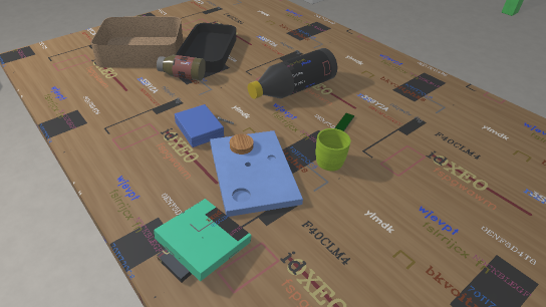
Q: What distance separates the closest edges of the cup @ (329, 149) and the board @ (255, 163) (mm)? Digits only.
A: 46
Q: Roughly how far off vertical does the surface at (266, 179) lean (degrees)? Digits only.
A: 90
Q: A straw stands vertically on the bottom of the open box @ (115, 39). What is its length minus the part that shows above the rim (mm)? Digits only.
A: 50
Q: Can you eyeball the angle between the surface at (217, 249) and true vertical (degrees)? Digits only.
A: 82
